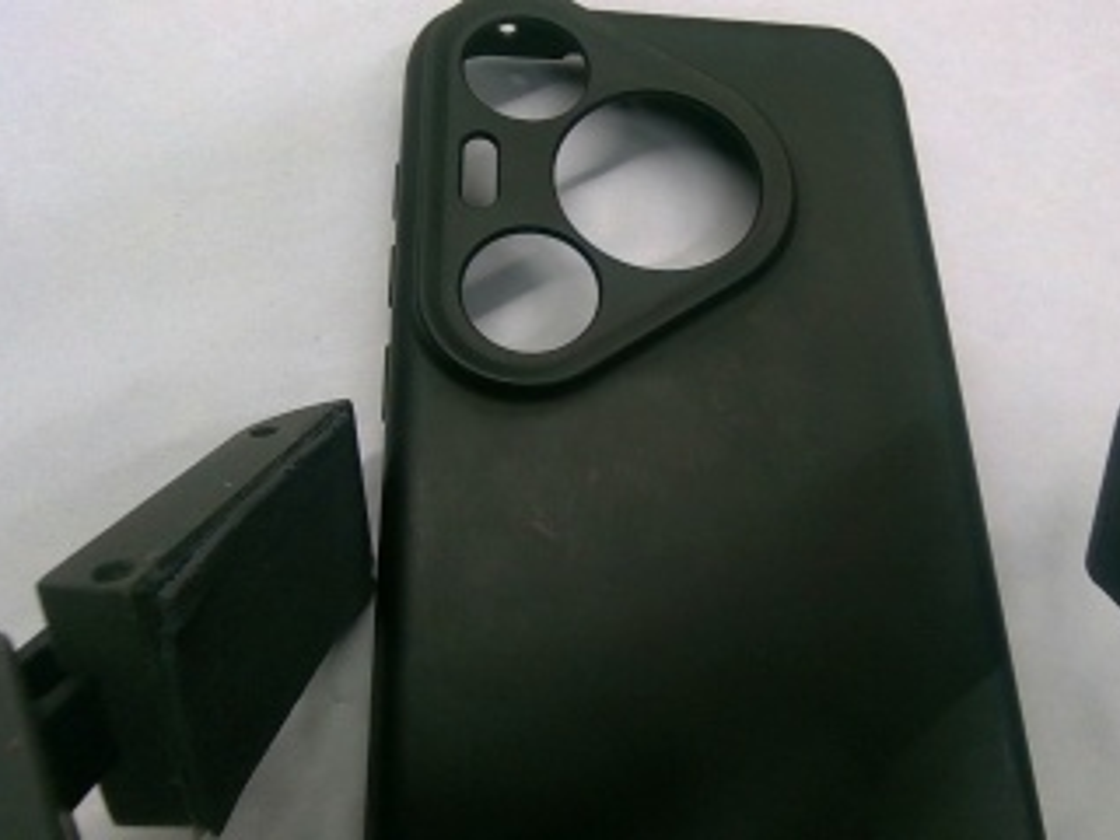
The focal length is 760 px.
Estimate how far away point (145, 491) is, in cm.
9.8
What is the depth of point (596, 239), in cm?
11.8
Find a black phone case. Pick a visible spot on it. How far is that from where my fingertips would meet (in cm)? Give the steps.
Where the fingertips would meet: at (715, 433), depth: about 11.2 cm
Black phone case: at (691, 656), depth: about 9.1 cm
Ahead = object depth - fingertip depth = 9.1 - 11.2 = -2.1 cm
Right of the fingertips: about -0.5 cm
Down from the fingertips: about 2.6 cm
Straight-line distance = sqrt(ahead^2 + right^2 + down^2) = sqrt((-2.1)^2 + (-0.5)^2 + 2.6^2) = 3.4 cm
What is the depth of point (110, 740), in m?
0.057
